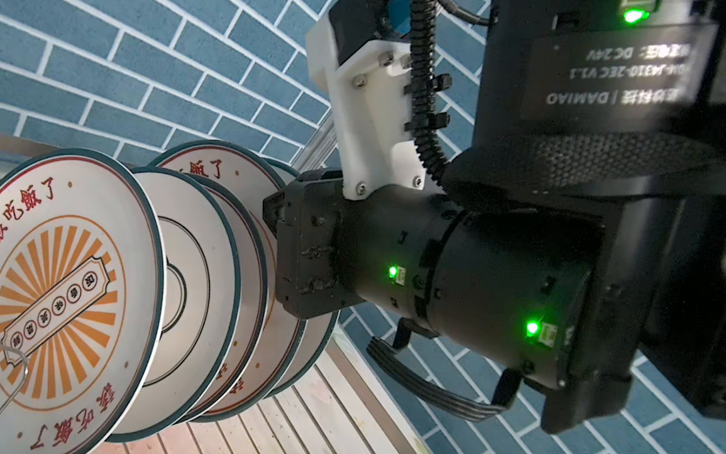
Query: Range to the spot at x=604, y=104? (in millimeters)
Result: roughly 121 mm
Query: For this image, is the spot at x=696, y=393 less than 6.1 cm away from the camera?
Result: no
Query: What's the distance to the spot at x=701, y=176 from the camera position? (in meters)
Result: roughly 0.126 m
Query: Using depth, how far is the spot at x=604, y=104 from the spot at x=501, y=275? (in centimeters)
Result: roughly 4.9 cm
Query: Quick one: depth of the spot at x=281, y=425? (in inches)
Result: roughly 16.8 in
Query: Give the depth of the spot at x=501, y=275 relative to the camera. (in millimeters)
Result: roughly 145 mm
